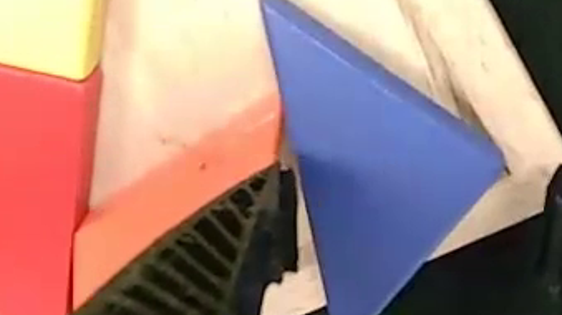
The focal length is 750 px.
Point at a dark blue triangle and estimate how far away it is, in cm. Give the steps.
Pixel: (375, 161)
Edges: (300, 174), (476, 131)
Apparent size = √((476 - 300)² + (174 - 131)²) = 181 px
Actual size ≈ 3.2 cm
Distance from the camera = focal length × actual size / apparent size = 750 × 3.2 / 181 = 13.3 cm
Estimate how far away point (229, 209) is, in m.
0.12
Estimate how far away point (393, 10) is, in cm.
12.6
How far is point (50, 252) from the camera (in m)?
0.15
